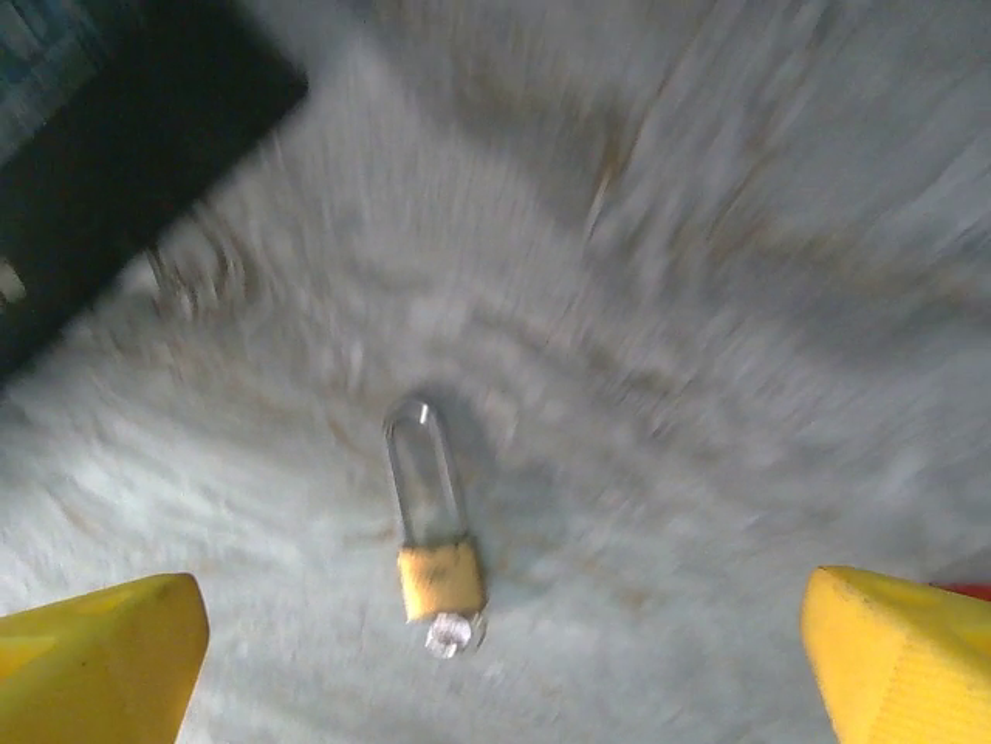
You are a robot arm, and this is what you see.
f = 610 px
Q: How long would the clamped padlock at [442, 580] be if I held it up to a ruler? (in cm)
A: 10.2 centimeters
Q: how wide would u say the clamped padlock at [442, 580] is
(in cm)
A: 2.7 centimeters
